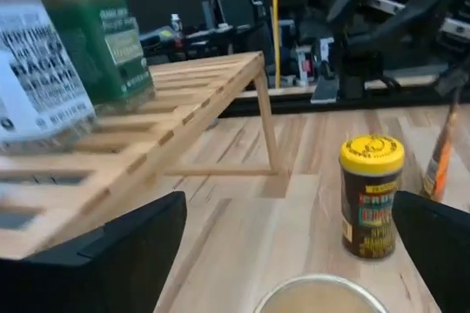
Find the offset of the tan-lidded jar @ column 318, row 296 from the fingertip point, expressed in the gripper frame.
17 mm right, 50 mm down and 5 mm forward in the gripper frame.
